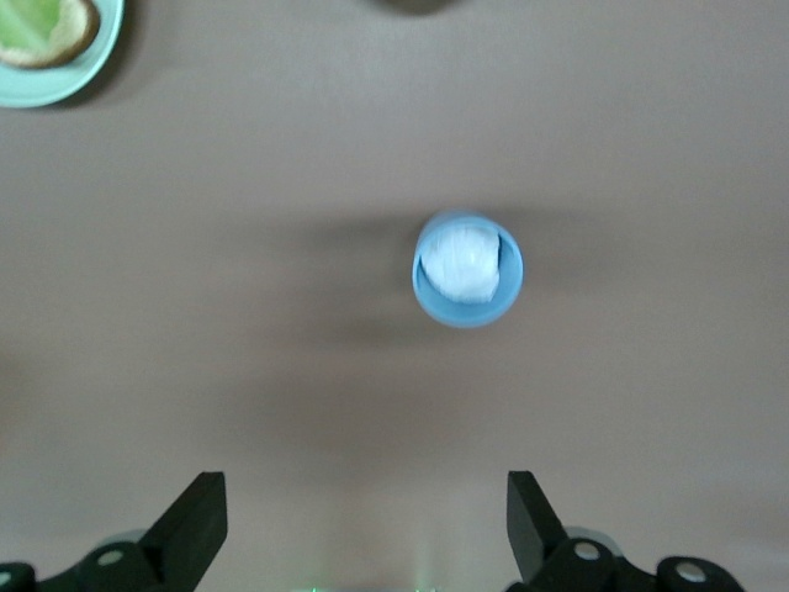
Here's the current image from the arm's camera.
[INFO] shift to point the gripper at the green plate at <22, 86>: left by 0.290 m / up by 0.214 m
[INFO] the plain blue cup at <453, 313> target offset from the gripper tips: right by 0.053 m / up by 0.033 m / forward by 0.221 m
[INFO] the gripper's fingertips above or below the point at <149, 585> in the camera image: above
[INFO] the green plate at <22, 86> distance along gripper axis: 0.234 m
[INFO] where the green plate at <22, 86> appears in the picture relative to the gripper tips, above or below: above
